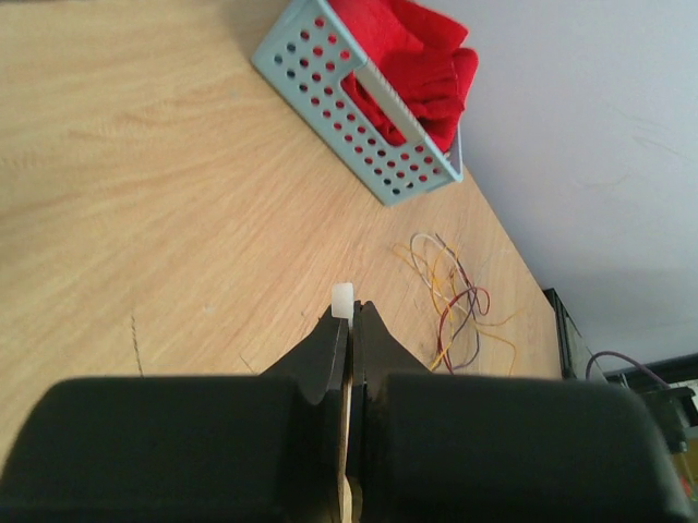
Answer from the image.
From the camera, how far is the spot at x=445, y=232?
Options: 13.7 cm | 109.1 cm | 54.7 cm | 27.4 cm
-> 54.7 cm
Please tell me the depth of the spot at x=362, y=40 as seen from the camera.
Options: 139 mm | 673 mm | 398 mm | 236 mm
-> 398 mm
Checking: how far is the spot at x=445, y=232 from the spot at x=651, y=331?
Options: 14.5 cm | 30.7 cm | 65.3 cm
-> 65.3 cm
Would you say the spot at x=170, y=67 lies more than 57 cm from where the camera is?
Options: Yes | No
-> No
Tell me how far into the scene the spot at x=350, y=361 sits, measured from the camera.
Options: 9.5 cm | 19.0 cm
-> 9.5 cm
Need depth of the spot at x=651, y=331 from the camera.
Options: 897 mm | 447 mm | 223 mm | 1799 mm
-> 897 mm
